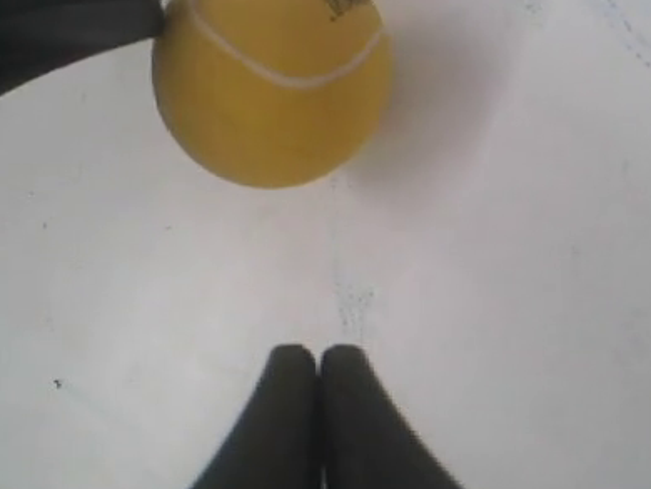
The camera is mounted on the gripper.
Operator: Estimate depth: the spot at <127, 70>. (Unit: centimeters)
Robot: 28.3 centimeters
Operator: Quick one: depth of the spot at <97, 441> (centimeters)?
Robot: 30.6 centimeters
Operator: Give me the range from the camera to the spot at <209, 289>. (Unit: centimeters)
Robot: 27.6 centimeters
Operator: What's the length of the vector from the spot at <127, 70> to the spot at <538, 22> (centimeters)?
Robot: 14.0 centimeters
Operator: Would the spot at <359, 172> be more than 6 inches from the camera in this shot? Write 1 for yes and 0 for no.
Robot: 1
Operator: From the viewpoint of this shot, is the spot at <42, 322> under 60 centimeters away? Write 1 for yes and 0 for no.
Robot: 1
